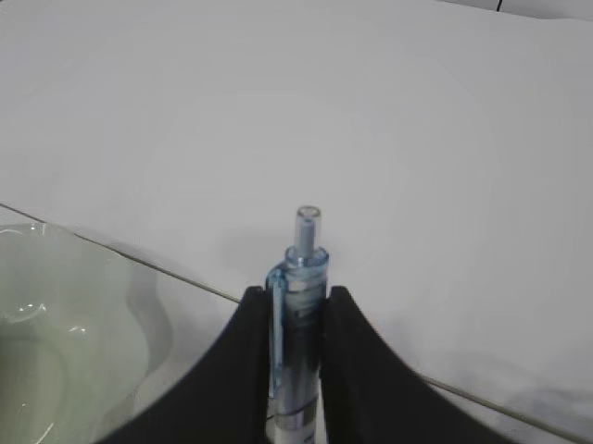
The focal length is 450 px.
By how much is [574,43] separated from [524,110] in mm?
174

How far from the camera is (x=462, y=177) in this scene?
1.425 feet

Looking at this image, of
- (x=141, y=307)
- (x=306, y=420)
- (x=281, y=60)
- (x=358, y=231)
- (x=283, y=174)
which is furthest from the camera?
(x=281, y=60)

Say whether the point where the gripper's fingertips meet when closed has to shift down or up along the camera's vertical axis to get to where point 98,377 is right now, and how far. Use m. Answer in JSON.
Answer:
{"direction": "down", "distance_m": 0.090}

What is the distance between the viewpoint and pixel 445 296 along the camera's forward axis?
0.350 m

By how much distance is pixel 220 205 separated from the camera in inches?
16.53

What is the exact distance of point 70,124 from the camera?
50.8 centimetres

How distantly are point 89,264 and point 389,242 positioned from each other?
0.234m

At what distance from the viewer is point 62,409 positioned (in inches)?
11.76

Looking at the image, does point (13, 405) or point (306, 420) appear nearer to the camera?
point (306, 420)

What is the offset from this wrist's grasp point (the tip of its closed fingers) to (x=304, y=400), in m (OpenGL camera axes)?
(0.003, -0.027, -0.001)

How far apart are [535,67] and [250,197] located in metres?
0.389

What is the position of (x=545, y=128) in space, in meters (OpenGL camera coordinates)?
(0.258, 0.080, -0.479)

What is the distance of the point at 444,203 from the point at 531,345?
0.138 m

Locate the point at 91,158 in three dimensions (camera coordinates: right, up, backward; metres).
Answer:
(-0.212, 0.047, -0.469)

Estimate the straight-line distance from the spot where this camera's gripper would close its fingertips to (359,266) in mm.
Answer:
256

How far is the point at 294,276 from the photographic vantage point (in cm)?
11.0

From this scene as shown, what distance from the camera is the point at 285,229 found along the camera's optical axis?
0.398m

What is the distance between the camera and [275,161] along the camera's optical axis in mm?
457

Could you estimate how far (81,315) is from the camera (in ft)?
1.085

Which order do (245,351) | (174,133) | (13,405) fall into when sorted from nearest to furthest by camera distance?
(245,351) → (13,405) → (174,133)

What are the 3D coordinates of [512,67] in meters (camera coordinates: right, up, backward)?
(0.261, 0.167, -0.557)

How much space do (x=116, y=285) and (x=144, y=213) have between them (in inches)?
4.63

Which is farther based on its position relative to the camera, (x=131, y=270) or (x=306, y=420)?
(x=131, y=270)

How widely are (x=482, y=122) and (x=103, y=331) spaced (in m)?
0.412

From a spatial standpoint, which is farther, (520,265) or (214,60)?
(214,60)

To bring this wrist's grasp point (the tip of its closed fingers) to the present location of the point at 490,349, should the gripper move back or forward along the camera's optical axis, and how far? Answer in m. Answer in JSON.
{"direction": "forward", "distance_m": 0.200}
